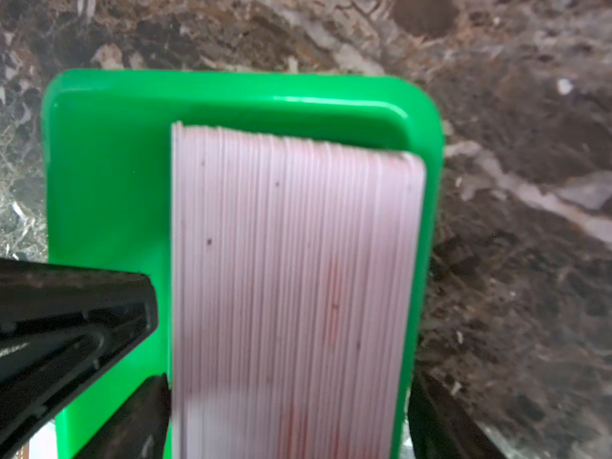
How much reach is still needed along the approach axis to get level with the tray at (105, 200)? Roughly 2.5 centimeters.
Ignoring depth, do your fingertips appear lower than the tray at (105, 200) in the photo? Yes.
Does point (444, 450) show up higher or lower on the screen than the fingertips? Lower.
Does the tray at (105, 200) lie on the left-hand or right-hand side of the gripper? Left.
